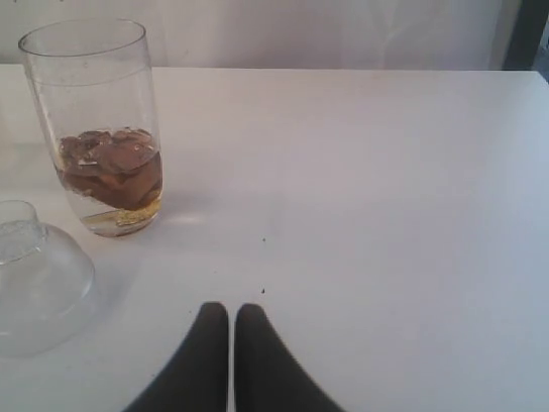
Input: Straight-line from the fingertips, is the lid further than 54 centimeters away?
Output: nope
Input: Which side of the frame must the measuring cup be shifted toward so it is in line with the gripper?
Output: right
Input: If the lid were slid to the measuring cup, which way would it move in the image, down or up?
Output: up
